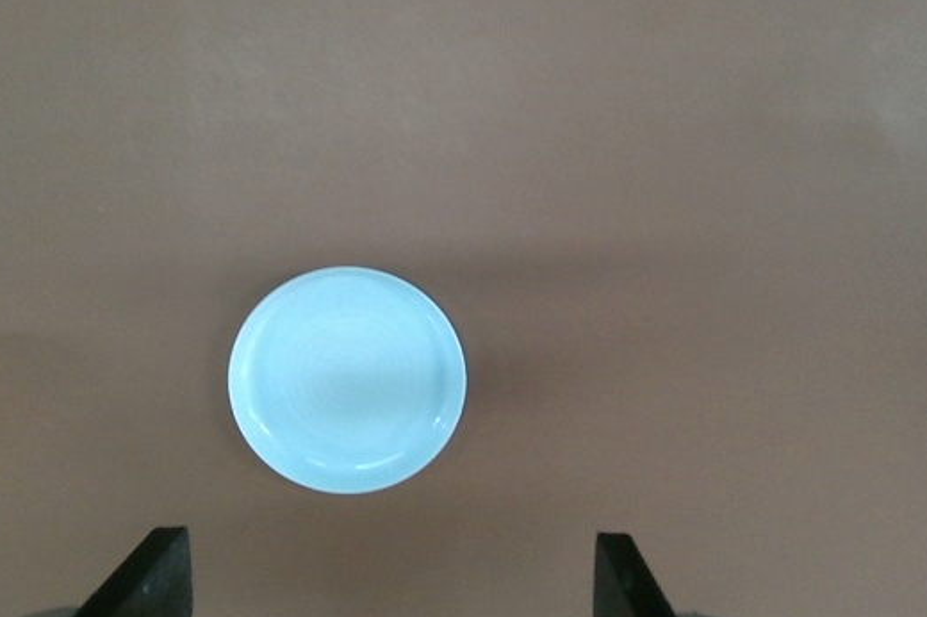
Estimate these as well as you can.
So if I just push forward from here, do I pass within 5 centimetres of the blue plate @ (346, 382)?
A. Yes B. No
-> B
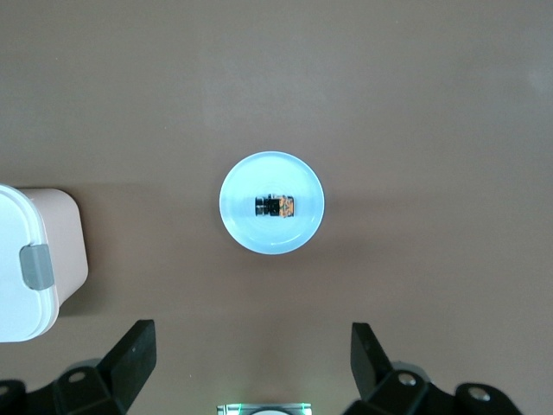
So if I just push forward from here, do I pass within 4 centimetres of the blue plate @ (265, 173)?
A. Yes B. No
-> B
